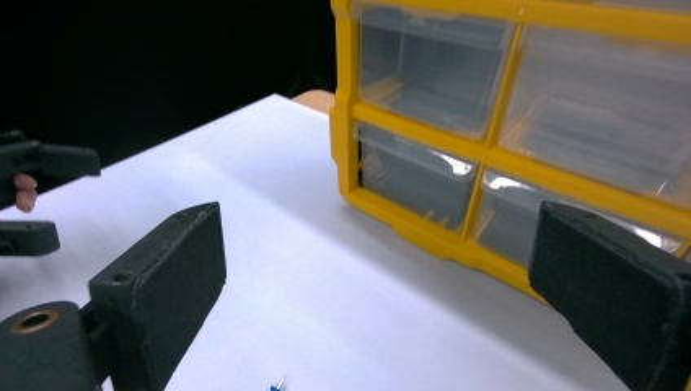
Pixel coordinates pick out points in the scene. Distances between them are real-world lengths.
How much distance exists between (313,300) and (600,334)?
24.1 centimetres

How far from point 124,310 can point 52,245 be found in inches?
8.69

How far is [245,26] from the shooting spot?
1.42m

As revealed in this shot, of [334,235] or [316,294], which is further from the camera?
[334,235]

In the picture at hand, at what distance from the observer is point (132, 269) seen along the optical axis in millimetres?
64

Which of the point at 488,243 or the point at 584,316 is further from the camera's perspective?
the point at 488,243

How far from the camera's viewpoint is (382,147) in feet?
1.00

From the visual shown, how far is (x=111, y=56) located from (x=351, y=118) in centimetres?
113.8

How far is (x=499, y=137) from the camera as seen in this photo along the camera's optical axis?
0.24 meters

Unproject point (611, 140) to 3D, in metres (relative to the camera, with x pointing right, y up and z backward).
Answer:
(0.153, 0.031, -0.200)

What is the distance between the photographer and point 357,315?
0.930ft

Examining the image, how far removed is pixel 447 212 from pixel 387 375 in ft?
0.47

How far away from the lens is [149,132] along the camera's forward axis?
1302 mm

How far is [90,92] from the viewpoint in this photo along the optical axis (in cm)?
109.6

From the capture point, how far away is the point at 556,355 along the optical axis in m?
0.25

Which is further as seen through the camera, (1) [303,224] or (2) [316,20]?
(2) [316,20]

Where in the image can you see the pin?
[274,388]

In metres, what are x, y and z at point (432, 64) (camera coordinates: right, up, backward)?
(0.062, 0.092, -0.247)
